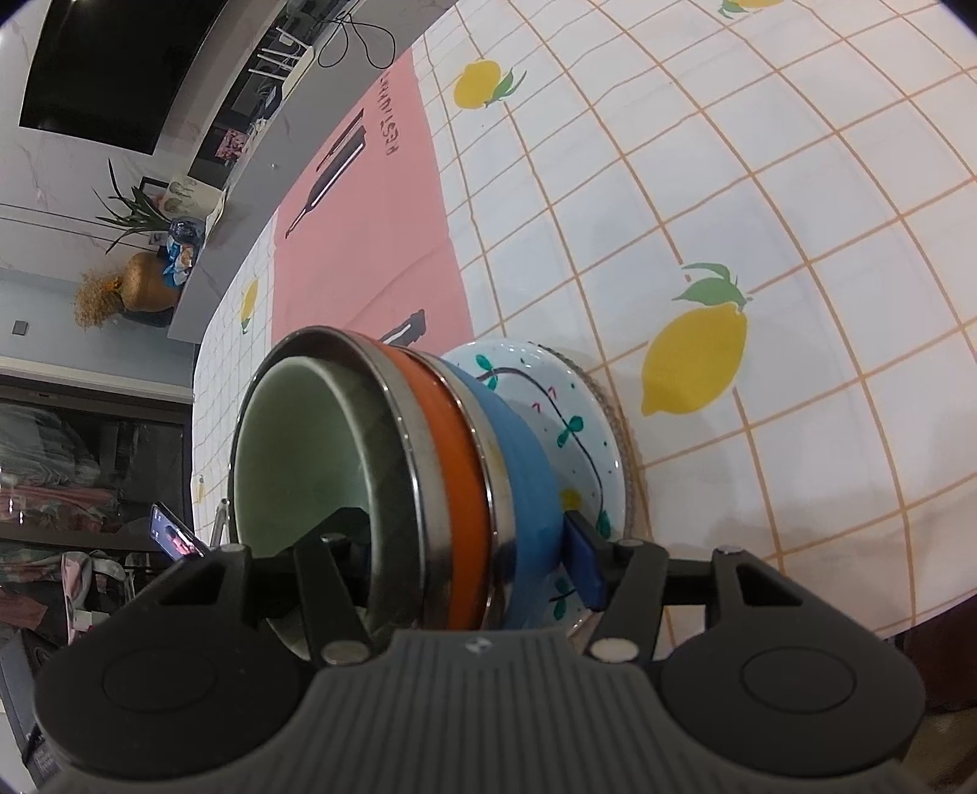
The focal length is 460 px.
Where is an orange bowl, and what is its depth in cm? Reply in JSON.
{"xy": [449, 428], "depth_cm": 11.2}
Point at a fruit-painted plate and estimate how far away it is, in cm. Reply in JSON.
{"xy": [544, 387], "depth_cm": 18.5}
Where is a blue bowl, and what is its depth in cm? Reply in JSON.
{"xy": [534, 486], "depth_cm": 12.3}
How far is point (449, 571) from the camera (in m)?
0.10
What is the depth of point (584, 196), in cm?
21.1
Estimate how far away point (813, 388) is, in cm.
13.2
